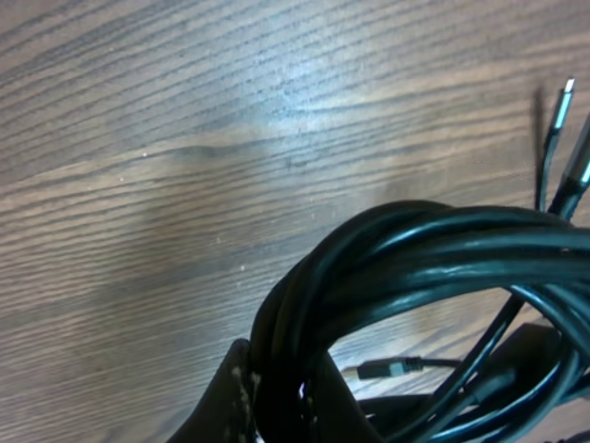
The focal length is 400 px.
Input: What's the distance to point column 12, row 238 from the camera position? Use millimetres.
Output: Approximately 225 millimetres.
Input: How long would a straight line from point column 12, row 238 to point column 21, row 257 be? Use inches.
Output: Roughly 0.5 inches.
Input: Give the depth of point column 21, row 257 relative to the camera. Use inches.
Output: Its depth is about 8.9 inches.
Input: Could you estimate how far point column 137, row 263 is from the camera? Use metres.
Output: Depth: 0.236 metres.
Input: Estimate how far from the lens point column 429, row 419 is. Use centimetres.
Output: Close to 12.5 centimetres.
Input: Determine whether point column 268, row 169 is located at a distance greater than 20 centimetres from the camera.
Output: yes
